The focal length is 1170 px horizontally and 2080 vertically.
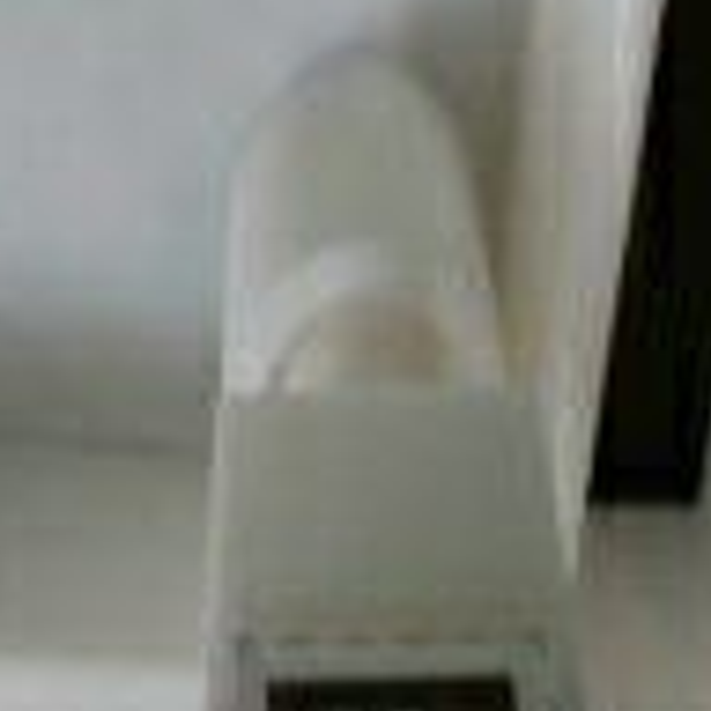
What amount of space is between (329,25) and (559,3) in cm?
2.7

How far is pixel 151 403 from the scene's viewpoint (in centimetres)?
15.9

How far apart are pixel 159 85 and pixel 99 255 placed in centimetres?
1.6

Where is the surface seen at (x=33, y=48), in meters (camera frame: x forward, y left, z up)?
(0.142, 0.039, 0.021)

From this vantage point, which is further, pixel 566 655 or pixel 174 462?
pixel 174 462

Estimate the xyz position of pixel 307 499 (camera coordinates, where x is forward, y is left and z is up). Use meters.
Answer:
(0.090, 0.004, -0.006)

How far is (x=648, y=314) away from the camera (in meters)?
0.159

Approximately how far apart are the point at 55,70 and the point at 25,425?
0.031 meters

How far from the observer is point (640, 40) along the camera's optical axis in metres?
0.130

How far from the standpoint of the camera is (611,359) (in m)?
0.161

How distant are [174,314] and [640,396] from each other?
6.4 cm

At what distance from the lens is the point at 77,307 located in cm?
15.4

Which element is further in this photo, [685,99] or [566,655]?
[685,99]

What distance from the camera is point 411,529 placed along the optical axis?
89 millimetres

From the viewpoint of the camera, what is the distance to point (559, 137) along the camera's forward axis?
0.457 ft

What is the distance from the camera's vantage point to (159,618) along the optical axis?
149 mm

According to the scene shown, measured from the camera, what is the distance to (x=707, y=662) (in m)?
0.153

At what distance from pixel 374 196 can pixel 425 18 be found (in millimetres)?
43

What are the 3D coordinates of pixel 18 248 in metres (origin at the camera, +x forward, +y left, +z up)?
(0.151, 0.043, 0.008)
